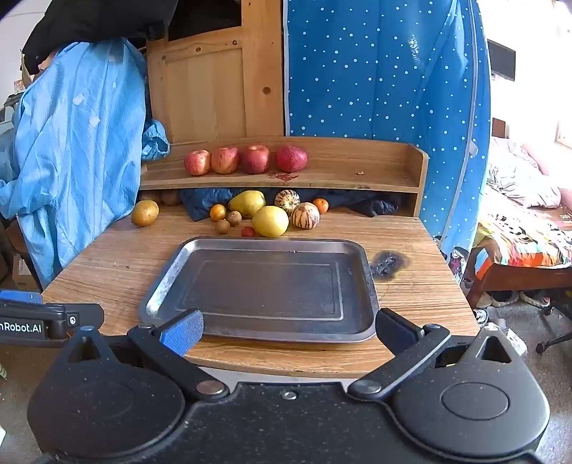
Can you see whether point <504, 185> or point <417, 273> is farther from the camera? Point <504, 185>
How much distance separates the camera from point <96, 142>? 43.3 cm
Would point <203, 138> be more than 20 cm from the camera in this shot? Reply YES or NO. YES
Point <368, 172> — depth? 54.8 cm
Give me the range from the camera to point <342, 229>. 48.6 cm
